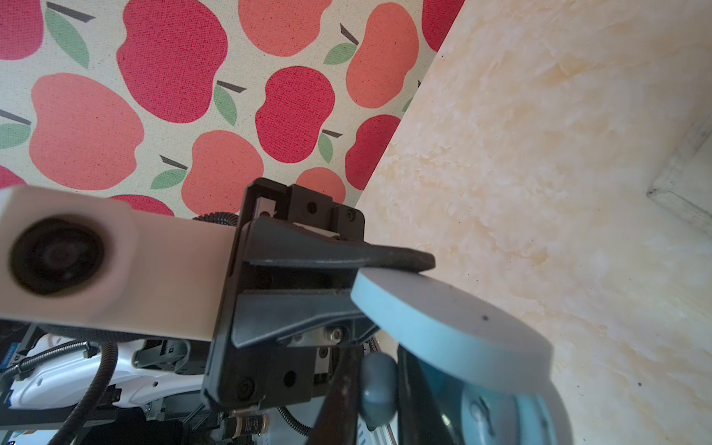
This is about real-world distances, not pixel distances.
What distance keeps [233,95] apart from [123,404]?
43.0 cm

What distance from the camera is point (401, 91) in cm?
59.6

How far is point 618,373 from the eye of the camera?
8.86 inches

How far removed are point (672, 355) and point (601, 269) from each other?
7.0cm

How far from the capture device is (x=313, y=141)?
23.57 inches

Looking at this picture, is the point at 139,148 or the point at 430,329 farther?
the point at 139,148

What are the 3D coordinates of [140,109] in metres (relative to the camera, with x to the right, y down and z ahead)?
(-0.353, -0.175, 0.477)

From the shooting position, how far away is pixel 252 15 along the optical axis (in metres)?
0.45

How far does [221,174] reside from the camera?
58.1 cm

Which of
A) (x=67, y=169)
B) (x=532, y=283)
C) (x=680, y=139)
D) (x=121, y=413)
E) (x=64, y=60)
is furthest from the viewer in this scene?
(x=67, y=169)

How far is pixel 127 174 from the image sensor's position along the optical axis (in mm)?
530

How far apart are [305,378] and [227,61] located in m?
0.51

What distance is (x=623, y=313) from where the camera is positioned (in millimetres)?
227

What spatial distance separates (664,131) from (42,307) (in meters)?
0.39

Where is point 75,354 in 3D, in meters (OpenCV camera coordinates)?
(-0.288, 0.125, 0.322)

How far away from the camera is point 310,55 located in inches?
19.92

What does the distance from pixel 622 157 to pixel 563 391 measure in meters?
0.21

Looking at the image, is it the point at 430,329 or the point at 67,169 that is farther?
the point at 67,169

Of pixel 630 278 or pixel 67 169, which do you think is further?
pixel 67 169

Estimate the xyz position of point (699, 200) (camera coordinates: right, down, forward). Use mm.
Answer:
(266, -15, 198)

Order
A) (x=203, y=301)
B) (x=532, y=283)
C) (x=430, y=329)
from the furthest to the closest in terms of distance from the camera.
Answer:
(x=532, y=283) > (x=203, y=301) > (x=430, y=329)

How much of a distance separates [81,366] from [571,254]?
50.3 centimetres

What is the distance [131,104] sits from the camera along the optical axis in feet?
1.54
